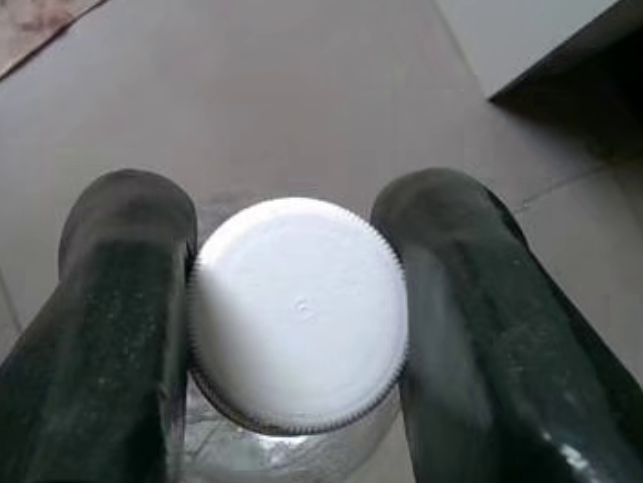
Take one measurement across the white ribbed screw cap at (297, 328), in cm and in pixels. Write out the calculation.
True span ≈ 2.7 cm
Opposite edges: (297, 198), (297, 432)
Apparent span = 432 - 198 = 234 px
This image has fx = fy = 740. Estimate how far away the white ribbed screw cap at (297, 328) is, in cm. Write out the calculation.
Depth = focal length × true span / apparent span = 740 × 2.7 / 234 = 8.5 cm
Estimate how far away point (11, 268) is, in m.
0.70
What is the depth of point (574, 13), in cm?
54.4
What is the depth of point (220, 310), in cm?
8.4
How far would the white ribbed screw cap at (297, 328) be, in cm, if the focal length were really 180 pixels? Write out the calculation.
Depth = focal length × true span / apparent span = 180 × 2.7 / 234 = 2.1 cm
